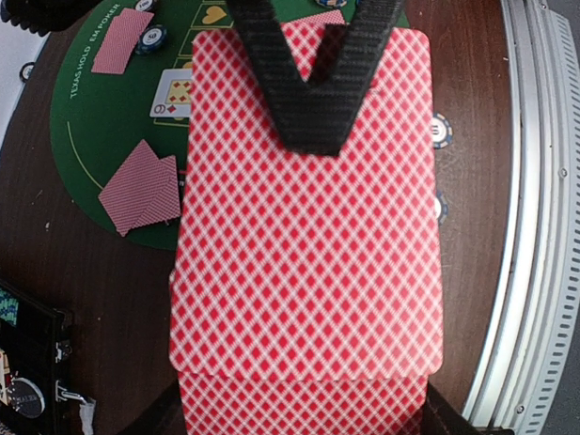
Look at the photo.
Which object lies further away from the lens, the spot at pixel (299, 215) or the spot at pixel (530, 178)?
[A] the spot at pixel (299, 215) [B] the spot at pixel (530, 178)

[B]

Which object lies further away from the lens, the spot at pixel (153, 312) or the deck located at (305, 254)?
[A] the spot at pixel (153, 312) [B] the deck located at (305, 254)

[A]

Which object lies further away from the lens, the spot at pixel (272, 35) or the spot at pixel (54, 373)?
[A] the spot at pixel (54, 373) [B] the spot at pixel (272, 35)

[A]

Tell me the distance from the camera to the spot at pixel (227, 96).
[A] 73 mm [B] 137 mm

[A]

